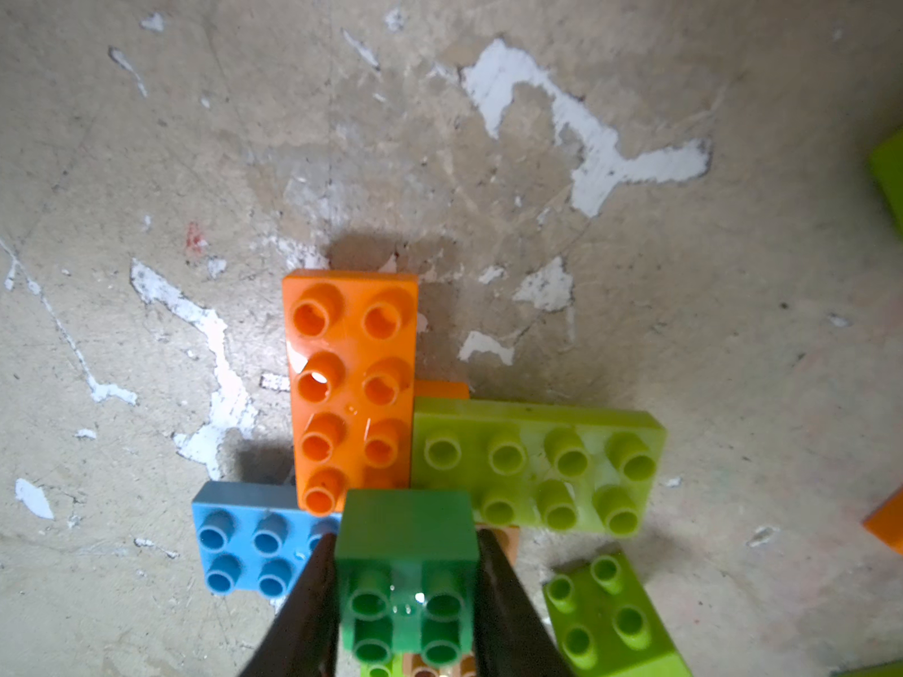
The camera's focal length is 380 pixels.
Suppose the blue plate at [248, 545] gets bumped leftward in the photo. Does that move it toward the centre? no
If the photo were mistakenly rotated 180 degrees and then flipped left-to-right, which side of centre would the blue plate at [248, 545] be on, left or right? left
